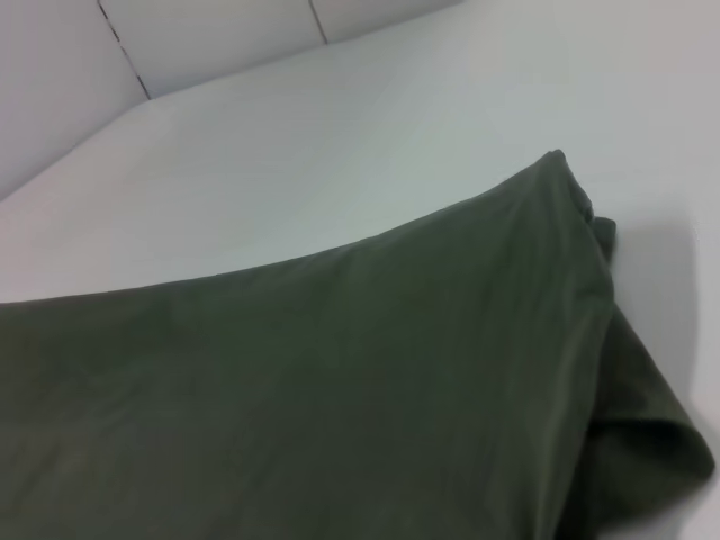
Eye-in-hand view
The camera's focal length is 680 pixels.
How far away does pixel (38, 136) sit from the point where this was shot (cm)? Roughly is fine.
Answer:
105cm.
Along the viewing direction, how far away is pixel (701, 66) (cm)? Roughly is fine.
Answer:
48cm.
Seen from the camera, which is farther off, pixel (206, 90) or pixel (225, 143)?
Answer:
Pixel (206, 90).
